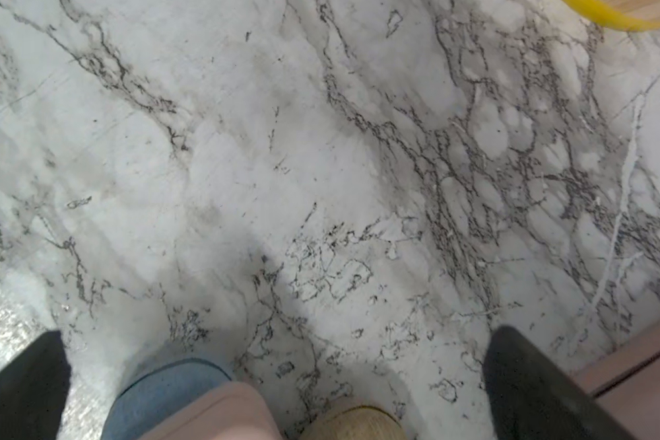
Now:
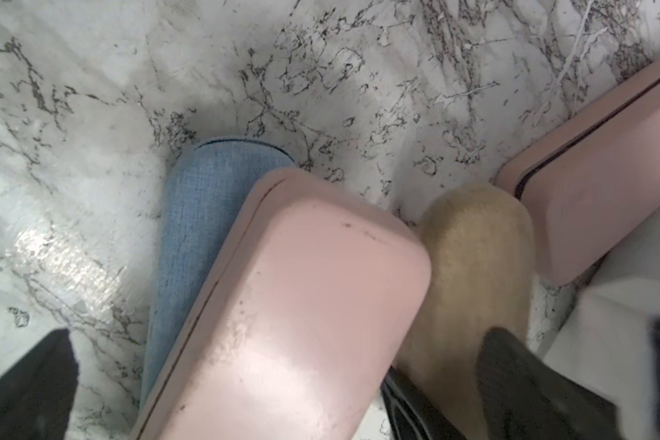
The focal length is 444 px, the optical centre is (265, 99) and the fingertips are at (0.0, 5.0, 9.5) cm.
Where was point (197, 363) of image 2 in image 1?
out of view
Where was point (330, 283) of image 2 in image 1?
out of view
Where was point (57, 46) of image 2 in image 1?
[102, 245]
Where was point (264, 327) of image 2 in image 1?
out of view
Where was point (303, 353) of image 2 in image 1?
out of view
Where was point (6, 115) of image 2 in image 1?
[53, 301]
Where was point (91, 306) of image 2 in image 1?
out of view
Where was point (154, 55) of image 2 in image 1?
[179, 257]
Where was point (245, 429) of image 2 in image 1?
out of view
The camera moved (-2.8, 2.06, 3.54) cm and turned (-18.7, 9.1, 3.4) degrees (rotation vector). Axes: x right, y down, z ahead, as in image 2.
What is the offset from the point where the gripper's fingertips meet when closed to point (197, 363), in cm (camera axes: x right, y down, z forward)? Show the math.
Match in image 1: out of view, so can't triangulate
Estimated depth ≈ 13.1 cm
Right of the camera ≈ -2.0 cm
Down from the camera ≈ 7.3 cm
From the fingertips = (right, down, depth) − fingertips = (-2.0, 7.3, 13.1) − (0.0, 5.0, 9.5) = (-2.0, 2.3, 3.6) cm
Between the fingers? no
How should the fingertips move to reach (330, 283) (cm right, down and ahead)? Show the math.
Match in image 1: out of view, so can't triangulate
Estimated depth ≈ 13.7 cm
Right of the camera ≈ 2.0 cm
Down from the camera ≈ 5.3 cm
From the fingertips = (right, down, depth) − fingertips = (2.0, 5.3, 13.7) − (0.0, 5.0, 9.5) = (2.0, 0.3, 4.2) cm
Between the fingers? no
